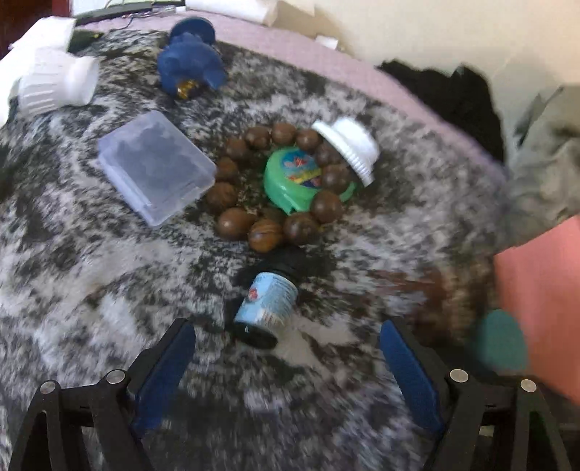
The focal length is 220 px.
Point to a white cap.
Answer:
(348, 149)

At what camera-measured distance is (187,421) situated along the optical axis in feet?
0.302

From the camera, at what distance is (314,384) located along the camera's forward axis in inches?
4.90

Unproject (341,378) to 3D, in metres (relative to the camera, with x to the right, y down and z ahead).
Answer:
(0.033, 0.085, 0.131)

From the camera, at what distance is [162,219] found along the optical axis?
0.127 meters

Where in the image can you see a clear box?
(156, 170)

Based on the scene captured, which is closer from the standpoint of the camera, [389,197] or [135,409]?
[135,409]

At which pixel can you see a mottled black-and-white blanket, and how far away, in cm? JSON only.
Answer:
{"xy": [91, 261], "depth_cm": 10.6}

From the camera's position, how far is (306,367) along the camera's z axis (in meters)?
0.127

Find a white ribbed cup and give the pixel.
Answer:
[54, 85]

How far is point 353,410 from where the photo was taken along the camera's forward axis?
0.405ft

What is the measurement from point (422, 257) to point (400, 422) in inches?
5.87

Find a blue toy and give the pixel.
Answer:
[190, 65]

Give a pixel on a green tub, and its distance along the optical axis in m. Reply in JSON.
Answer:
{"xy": [294, 178], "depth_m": 0.148}

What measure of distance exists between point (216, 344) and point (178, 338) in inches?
1.21

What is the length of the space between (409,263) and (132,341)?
21.3 centimetres

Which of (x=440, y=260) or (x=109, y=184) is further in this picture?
(x=440, y=260)

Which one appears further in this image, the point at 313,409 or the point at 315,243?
the point at 315,243

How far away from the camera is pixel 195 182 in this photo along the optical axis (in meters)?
0.142

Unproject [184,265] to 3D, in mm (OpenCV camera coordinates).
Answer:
(-58, 13, 128)

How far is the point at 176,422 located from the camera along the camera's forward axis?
0.089m

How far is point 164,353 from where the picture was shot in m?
0.079

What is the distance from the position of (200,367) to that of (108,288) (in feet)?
0.216
